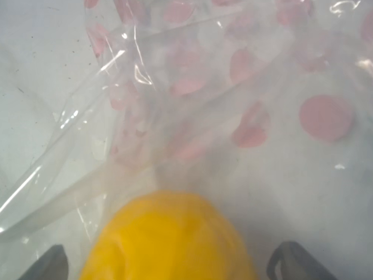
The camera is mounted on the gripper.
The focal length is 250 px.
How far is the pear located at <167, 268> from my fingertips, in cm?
2.0
